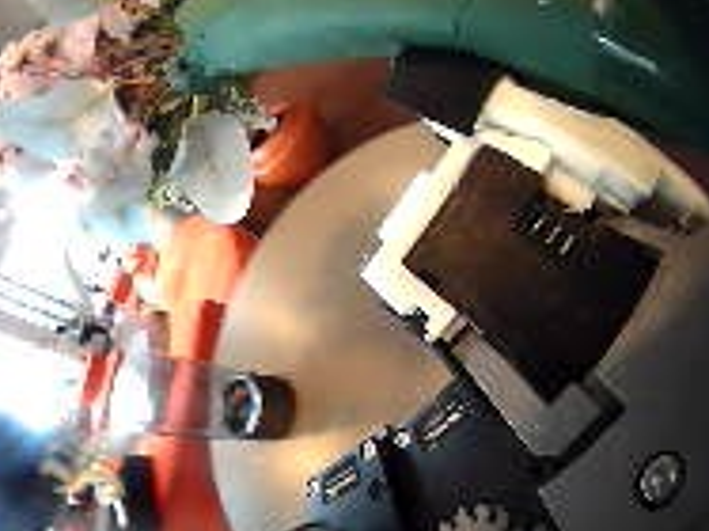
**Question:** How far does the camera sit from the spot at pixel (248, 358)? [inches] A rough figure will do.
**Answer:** 23 in

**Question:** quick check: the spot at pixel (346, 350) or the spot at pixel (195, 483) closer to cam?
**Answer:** The spot at pixel (346, 350)

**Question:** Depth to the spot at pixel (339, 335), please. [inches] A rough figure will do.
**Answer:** 18 in

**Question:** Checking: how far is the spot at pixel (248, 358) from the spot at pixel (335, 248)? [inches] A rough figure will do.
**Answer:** 12 in

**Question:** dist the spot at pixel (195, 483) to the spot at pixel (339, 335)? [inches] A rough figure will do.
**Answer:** 39 in

